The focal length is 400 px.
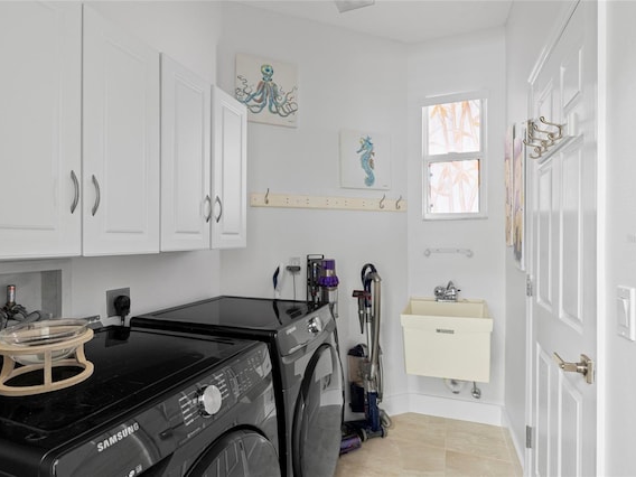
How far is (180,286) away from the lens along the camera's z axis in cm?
221

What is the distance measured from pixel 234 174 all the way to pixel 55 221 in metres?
1.13

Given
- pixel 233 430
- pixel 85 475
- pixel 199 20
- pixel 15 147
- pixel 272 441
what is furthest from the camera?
pixel 199 20

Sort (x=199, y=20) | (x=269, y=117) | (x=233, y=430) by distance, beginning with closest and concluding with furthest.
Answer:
1. (x=233, y=430)
2. (x=199, y=20)
3. (x=269, y=117)

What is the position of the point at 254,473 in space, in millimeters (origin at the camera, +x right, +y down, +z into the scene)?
(-198, 729, 1248)

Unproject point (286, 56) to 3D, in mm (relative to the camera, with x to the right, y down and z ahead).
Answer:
(-234, -1321, 2917)

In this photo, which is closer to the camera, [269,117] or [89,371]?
[89,371]

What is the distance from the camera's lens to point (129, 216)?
1390 millimetres

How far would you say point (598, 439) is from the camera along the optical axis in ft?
3.47

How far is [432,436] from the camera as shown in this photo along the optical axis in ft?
9.54

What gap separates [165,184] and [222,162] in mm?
474

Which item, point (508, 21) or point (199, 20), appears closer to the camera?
point (199, 20)

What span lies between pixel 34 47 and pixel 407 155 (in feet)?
9.15

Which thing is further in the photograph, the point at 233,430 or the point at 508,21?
the point at 508,21

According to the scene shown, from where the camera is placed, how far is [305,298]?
291cm

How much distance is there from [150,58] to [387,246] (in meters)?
2.26

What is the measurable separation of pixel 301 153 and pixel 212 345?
5.97 ft

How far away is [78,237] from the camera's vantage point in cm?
117

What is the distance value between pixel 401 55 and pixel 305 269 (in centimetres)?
195

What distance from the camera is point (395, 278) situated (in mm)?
3299

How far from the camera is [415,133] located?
11.1 ft

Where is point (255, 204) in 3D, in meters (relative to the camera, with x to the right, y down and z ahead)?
(-0.43, -0.24, 2.76)

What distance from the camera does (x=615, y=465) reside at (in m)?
0.98
